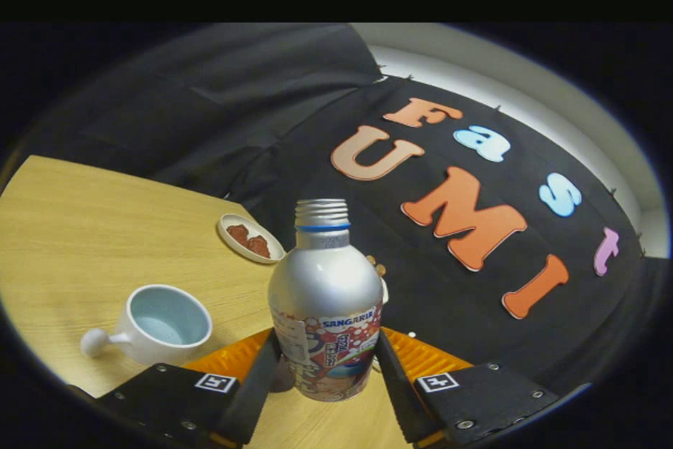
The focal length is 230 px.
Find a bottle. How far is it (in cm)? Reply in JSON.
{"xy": [326, 286], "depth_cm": 10.5}
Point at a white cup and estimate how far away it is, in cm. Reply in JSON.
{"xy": [164, 321], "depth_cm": 19.6}
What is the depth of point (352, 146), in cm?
79.6
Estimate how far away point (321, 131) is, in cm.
81.1
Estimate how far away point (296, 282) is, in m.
0.108
